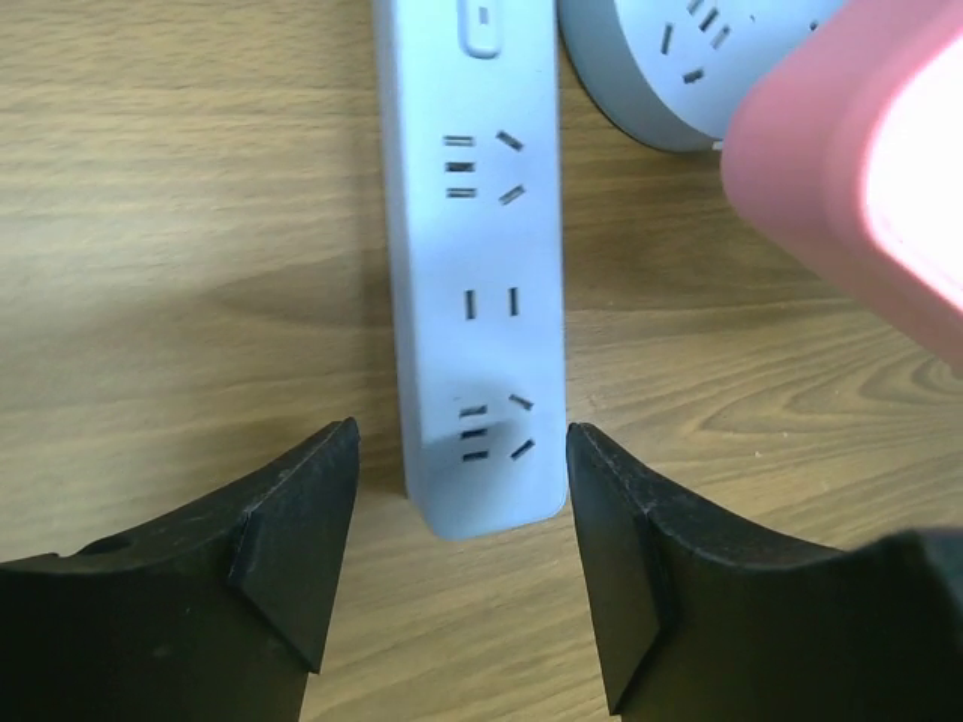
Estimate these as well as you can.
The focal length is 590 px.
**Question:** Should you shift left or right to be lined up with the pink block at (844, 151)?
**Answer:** right

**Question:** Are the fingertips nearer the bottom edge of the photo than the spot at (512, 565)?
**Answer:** no

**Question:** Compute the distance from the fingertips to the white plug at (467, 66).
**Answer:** 0.09 metres

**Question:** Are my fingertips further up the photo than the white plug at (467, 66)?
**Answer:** no

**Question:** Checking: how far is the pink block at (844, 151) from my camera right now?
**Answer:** 0.08 metres

